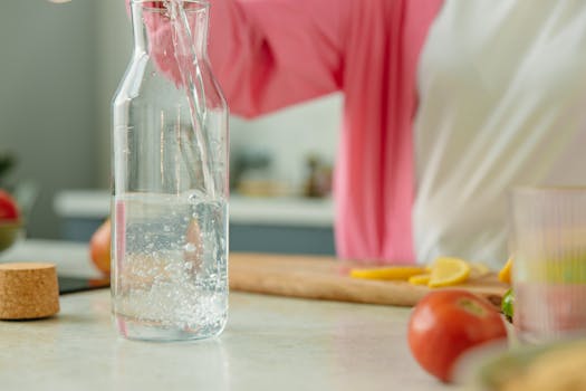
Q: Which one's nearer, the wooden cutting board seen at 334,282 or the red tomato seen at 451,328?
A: red tomato
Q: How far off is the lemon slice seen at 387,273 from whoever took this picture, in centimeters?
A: 124.4
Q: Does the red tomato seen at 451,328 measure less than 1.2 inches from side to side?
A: no
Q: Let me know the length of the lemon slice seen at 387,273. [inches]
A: 2.7
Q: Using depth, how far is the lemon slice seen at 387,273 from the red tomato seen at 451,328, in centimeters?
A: 33.1
